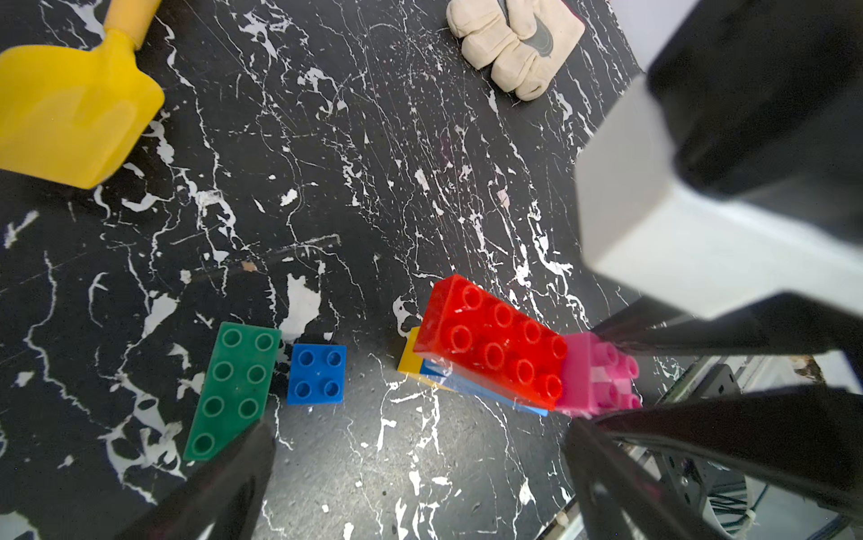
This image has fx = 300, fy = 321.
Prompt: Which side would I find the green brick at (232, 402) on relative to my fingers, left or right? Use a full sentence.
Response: To center on the green brick at (232, 402), the arm must translate left.

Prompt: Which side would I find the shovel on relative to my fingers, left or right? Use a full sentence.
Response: To center on the shovel, the arm must translate left.

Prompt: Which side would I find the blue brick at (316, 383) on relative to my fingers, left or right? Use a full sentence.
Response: To center on the blue brick at (316, 383), the arm must translate left.

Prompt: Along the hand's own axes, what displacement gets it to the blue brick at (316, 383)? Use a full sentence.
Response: In the end effector's own frame, reaching the blue brick at (316, 383) takes a move of 6.2cm left, 5.0cm down and 6.5cm forward.

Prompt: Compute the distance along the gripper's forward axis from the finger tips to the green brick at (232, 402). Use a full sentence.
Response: The fingertips would draw even with the green brick at (232, 402) after a forward move of 4.8cm.

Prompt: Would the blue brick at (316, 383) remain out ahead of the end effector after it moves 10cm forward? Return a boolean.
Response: False

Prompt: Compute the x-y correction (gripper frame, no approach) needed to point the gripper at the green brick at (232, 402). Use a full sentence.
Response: In the tool frame, pointing the fingers straight at the green brick at (232, 402) calls for a shift of 9.9cm left and 4.3cm down.

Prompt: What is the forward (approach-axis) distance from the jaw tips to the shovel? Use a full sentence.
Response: The along-axis distance from the fingertips to the shovel works out to 12.9cm.

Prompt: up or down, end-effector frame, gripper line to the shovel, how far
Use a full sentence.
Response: On the wrist cam picture, the shovel is away from where the fingers aim, vertically, by 8.8cm up.

